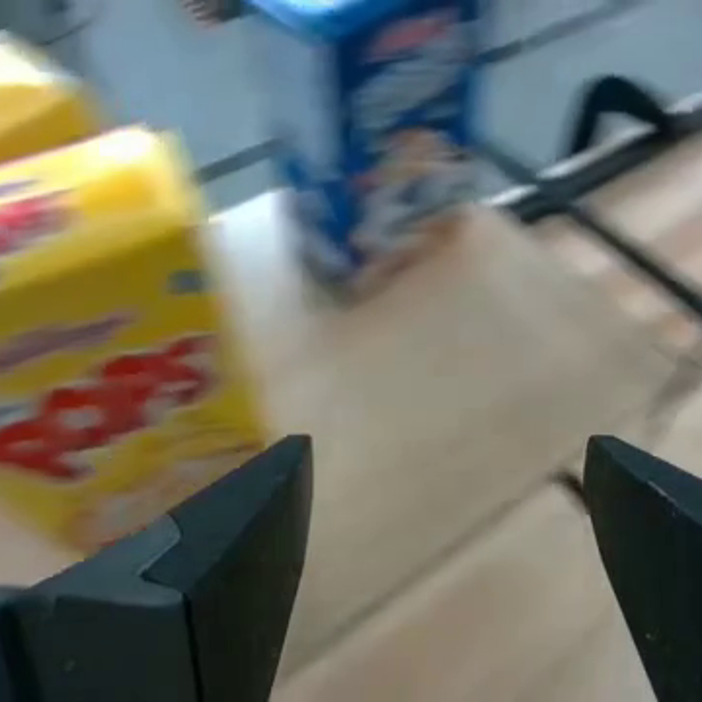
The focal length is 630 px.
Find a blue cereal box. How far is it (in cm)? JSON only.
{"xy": [367, 59], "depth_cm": 19.4}
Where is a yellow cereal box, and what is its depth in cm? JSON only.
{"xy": [16, 309], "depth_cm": 12.3}
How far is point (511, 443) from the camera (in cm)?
23.6
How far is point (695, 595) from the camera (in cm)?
7.4
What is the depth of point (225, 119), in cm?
206.5
